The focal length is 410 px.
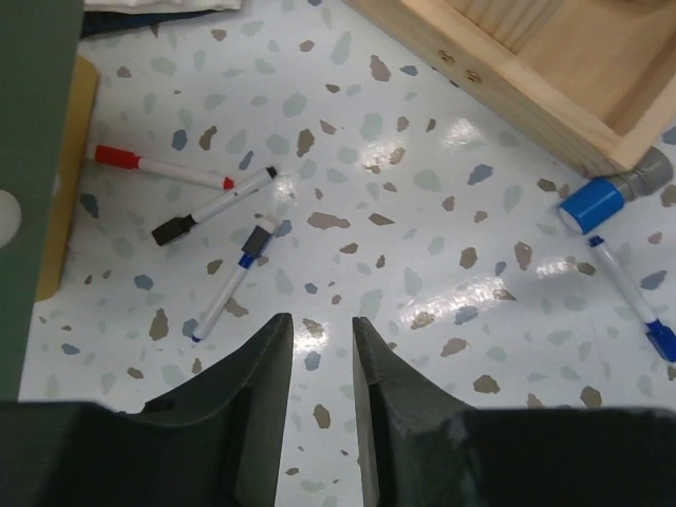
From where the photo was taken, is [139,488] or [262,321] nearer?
[139,488]

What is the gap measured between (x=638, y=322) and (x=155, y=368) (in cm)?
37.0

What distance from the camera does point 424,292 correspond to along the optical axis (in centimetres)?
30.7

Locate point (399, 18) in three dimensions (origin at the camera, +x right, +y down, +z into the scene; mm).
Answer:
(35, -151, 258)

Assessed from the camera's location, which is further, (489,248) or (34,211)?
(489,248)

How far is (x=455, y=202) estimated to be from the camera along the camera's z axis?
0.299m

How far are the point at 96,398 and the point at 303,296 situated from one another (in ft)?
0.640

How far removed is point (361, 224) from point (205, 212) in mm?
117

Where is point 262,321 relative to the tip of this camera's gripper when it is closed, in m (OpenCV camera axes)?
(-0.055, 0.026, 0.170)

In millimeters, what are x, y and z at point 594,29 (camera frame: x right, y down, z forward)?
(168, -154, 275)

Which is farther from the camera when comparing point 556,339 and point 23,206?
point 556,339

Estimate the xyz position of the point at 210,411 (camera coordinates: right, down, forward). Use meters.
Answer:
(-0.022, 0.026, 0.068)

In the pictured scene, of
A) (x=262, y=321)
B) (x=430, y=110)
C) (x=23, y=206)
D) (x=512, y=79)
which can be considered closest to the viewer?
(x=23, y=206)

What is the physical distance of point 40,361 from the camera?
33.6 centimetres

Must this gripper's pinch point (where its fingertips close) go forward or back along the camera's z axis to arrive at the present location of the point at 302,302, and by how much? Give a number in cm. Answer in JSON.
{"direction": "forward", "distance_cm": 16.6}

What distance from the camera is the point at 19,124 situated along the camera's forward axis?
14.5 cm

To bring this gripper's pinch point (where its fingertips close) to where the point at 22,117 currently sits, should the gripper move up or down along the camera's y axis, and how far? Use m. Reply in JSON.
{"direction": "up", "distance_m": 0.074}

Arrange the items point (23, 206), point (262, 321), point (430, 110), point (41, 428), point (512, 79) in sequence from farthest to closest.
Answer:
point (262, 321)
point (430, 110)
point (512, 79)
point (23, 206)
point (41, 428)

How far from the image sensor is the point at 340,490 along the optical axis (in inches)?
12.88

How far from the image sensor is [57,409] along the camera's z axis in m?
0.034

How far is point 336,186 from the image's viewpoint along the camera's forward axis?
0.998 feet

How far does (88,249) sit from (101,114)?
10.6cm

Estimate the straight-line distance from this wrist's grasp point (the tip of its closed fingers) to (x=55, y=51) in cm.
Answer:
14.1

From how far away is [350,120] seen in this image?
29.9 cm

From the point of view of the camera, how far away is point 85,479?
0.033m

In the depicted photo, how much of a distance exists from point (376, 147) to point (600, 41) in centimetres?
16.6

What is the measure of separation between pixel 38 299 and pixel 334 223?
0.233m
